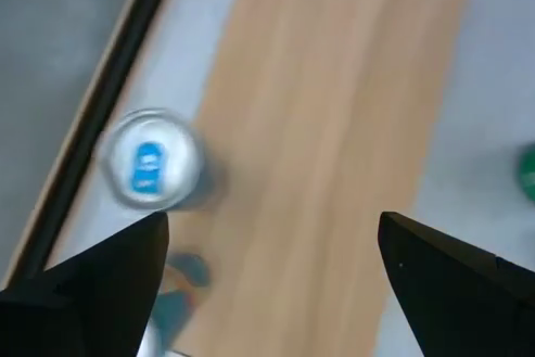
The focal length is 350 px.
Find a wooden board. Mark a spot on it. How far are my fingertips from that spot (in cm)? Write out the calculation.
Where the fingertips would meet: pixel (270, 226), depth ~ 11.0 cm
Wooden board: pixel (319, 106), depth ~ 30.1 cm
Ahead = object depth - fingertip depth = 30.1 - 11.0 = 19.1 cm
Right of the fingertips ~ 6.0 cm
Down from the fingertips ~ -6.9 cm
Distance = sqrt(ahead**2 + right**2 + down**2) = sqrt(19.1**2 + 6.0**2 + (-6.9)**2) = 21.2 cm
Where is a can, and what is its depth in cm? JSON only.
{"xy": [155, 165], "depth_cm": 16.9}
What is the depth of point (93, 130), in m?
0.348
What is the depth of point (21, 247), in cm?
35.6
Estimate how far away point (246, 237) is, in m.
0.296
